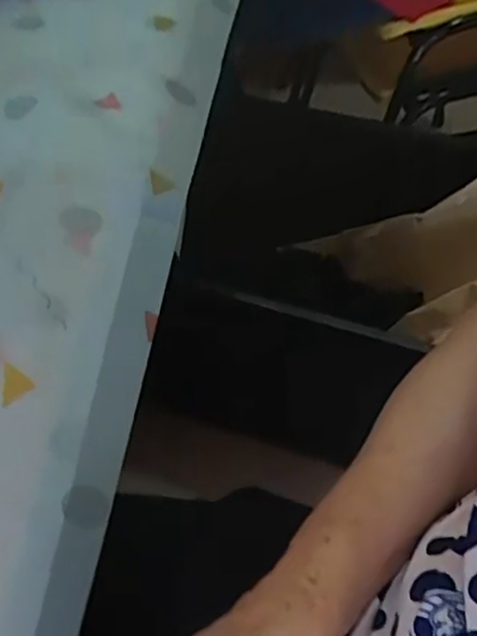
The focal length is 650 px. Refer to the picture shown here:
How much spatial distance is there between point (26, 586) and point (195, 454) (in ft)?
2.404

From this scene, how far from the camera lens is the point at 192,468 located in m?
1.041

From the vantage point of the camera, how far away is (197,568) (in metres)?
0.489

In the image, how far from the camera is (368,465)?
31.8 cm

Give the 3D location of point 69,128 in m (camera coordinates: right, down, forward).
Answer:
(-0.139, -0.142, 0.579)

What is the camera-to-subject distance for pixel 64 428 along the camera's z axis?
15.69 inches

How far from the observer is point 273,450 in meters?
1.052

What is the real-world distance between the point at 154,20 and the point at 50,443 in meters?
0.469

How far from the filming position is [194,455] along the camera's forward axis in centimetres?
104.9

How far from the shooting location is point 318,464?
3.389ft

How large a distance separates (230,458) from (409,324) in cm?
33.7

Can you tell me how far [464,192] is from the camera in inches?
40.35

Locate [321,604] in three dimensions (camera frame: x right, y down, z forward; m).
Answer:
(0.036, 0.120, 0.256)

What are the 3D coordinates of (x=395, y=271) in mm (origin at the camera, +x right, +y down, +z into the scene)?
(243, -54, 1114)

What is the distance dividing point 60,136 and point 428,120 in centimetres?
73.9

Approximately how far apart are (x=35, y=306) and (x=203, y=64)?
355 mm

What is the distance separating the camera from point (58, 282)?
470mm
